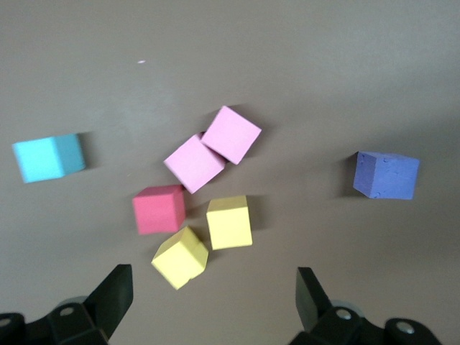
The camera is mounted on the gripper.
The physical width of the yellow block at pixel x=181, y=258 comes out to 81 mm.
The camera sees the yellow block at pixel x=181, y=258 at a depth of 433 mm.
To fit around the purple block at pixel x=231, y=134, the fingers should spread 62 mm.
